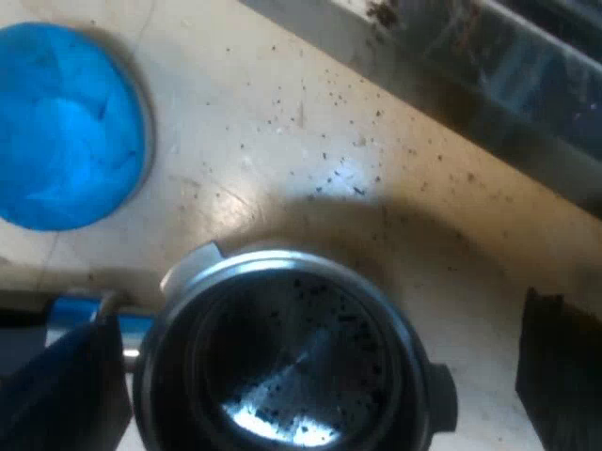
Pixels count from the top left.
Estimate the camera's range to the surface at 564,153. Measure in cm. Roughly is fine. Approx. 9 cm.
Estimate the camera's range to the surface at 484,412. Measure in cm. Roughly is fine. Approx. 15 cm.
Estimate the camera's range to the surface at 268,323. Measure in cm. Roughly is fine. Approx. 13 cm.
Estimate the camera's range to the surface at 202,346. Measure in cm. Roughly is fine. Approx. 12 cm.
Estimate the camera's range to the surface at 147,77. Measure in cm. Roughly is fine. Approx. 14 cm.
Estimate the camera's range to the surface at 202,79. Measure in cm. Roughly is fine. Approx. 14 cm.
